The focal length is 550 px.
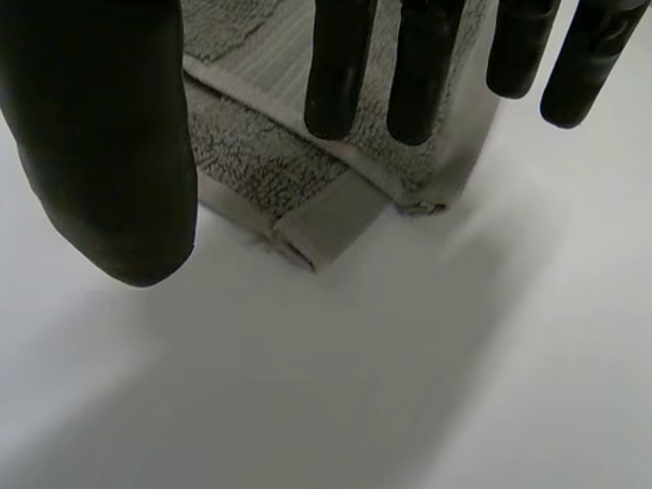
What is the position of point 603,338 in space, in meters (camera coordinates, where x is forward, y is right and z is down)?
(0.301, 0.154, 0.052)

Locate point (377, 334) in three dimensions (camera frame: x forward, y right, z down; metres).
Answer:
(0.278, 0.026, 0.045)

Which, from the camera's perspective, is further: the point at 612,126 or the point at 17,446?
the point at 612,126

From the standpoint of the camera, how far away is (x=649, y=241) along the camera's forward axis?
350 mm

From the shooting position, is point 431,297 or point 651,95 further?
point 651,95

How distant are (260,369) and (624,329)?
0.679ft

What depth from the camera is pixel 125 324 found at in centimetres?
25.4

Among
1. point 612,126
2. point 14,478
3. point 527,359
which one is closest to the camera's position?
point 14,478

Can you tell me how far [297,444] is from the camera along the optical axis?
9.62 inches

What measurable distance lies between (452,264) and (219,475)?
6.44 inches

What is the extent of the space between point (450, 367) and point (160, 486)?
14.3cm

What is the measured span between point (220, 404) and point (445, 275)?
0.14 metres

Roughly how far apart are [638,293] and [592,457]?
0.376 feet

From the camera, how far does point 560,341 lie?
29.5 cm

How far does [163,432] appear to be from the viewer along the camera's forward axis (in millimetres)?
235

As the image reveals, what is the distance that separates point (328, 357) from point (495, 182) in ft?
0.53

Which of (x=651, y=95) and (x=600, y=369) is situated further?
(x=651, y=95)

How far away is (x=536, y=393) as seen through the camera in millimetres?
274

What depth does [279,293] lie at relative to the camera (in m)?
0.27

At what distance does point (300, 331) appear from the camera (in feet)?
0.89

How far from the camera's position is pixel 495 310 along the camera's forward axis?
300mm

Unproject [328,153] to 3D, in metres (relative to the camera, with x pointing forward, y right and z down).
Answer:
(0.322, 0.002, -0.053)

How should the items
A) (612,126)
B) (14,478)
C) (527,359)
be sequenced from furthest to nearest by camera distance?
(612,126) → (527,359) → (14,478)
